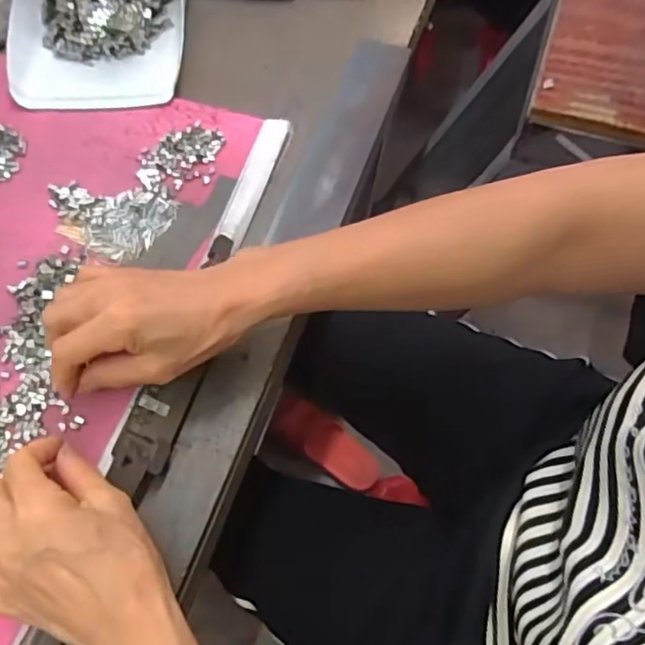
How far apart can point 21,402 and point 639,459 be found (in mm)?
353

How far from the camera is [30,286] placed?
409mm

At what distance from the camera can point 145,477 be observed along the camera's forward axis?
0.357 m

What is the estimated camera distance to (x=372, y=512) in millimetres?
602

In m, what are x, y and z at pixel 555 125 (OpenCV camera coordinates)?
(0.200, -0.175, 0.597)

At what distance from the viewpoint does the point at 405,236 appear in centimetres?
37.6

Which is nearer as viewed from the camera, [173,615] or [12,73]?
[173,615]

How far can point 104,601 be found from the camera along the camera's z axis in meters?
0.267

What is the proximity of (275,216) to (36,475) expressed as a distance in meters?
0.265

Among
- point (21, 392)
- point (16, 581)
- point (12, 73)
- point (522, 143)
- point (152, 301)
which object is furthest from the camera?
point (522, 143)

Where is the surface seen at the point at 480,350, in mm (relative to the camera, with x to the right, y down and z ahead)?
(138, 28, 595)

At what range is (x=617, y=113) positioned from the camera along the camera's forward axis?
589 millimetres

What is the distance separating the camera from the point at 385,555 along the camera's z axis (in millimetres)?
563

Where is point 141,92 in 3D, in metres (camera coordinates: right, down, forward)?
(-0.159, -0.196, 0.504)

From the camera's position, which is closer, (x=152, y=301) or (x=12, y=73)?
(x=152, y=301)

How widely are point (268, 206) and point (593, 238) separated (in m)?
0.226

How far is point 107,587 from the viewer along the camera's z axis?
27.1 centimetres

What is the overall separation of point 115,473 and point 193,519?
0.189 ft

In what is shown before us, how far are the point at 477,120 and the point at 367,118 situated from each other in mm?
492

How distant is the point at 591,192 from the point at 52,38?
18.16 inches

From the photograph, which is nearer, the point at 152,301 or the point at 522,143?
the point at 152,301

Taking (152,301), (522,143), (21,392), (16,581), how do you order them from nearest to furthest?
(16,581) → (152,301) → (21,392) → (522,143)

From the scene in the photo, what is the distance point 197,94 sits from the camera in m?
0.515
